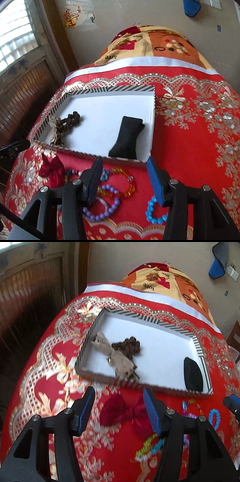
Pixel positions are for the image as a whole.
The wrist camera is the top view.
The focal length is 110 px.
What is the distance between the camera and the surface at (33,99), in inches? 19.4 inches
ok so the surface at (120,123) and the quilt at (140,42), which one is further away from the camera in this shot the quilt at (140,42)
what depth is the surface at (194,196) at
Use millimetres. 54 millimetres
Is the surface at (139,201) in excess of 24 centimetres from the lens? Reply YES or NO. NO
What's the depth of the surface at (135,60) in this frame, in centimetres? 39.5 centimetres
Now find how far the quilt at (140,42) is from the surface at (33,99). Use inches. 24.7 inches
